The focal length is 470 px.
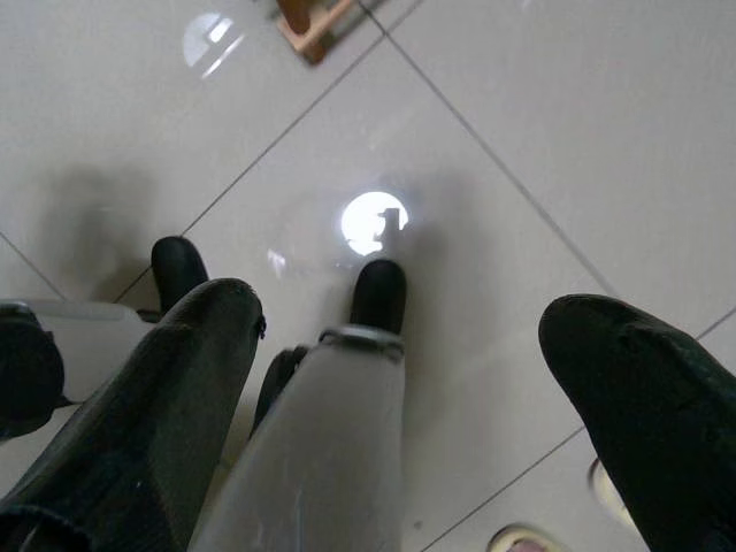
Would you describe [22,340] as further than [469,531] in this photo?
No

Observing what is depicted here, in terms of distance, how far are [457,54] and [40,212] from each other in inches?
24.31

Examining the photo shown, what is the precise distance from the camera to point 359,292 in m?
0.62

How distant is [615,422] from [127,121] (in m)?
0.69

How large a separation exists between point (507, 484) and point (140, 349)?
26.55 inches

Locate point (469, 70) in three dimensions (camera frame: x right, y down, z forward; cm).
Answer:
(13.1, -24.7, 57.3)

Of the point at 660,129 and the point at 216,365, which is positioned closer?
the point at 216,365

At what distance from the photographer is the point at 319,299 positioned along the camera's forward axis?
2.067 feet

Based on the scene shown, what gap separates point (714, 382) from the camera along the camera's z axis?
6.2 centimetres

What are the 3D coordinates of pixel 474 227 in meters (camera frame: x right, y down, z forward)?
(0.142, -0.052, 0.597)

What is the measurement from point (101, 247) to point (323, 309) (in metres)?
0.33

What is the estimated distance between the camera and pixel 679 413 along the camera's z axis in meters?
0.06

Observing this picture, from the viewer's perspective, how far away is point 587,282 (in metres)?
0.59

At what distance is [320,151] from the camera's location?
1.983 ft

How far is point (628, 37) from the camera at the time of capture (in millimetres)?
550

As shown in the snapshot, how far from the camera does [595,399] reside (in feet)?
0.27

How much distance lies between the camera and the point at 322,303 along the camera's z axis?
630 millimetres

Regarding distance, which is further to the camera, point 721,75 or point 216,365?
point 721,75

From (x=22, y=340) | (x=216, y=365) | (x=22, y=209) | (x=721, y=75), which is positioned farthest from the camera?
(x=22, y=209)

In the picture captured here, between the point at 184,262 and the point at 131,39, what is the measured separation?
305mm

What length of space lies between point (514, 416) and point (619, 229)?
0.28 metres

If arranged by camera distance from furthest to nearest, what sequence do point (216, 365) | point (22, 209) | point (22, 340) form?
point (22, 209) → point (22, 340) → point (216, 365)

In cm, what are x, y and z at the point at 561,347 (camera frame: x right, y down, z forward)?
(4.0, 1.7, 9.3)
